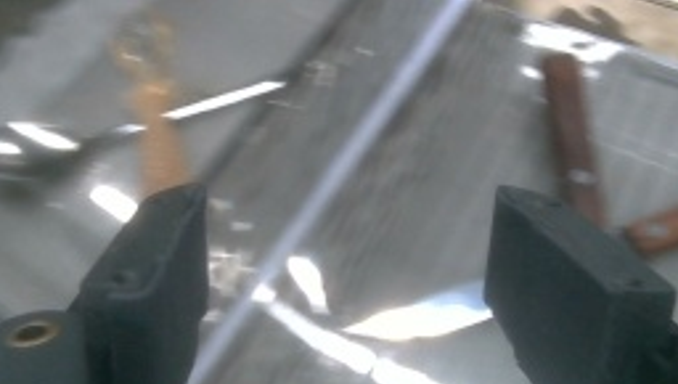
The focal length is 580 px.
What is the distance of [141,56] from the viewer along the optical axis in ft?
0.973

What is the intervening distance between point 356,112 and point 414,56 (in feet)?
0.177

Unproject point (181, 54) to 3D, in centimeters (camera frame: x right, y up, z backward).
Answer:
(-8.3, 7.2, -29.6)

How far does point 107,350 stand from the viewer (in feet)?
0.220

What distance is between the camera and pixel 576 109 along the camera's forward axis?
9.98 inches

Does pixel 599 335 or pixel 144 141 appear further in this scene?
pixel 144 141

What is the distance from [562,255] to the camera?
0.080m

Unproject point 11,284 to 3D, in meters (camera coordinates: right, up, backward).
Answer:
(-0.138, -0.039, -0.233)

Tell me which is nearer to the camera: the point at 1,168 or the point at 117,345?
the point at 117,345

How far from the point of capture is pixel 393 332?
0.216 metres

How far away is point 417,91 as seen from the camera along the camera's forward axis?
18.7 centimetres

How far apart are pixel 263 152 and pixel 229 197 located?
19mm

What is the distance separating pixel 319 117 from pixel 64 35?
0.182 meters

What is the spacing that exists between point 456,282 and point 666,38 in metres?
0.152

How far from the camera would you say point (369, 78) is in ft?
0.819

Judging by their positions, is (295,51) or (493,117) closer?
(493,117)

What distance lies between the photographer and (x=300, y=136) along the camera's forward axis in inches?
8.30

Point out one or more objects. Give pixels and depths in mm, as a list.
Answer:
- wooden handle [154,136]: 257 mm
- spoon [19,152]: 244 mm
